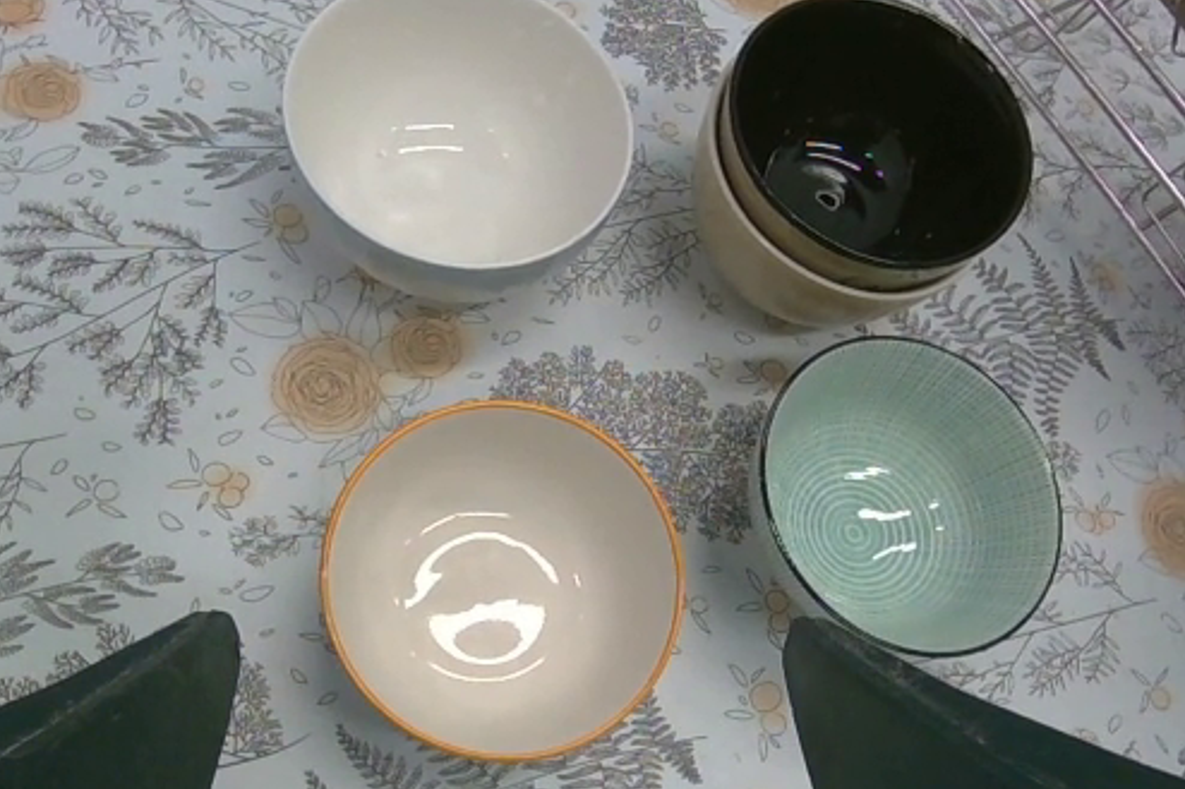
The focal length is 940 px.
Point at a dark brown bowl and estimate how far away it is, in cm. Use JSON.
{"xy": [876, 137], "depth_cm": 36.4}
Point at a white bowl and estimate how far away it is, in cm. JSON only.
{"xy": [459, 125], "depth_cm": 35.3}
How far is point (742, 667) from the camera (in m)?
0.35
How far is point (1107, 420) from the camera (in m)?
0.41
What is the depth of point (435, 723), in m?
0.30
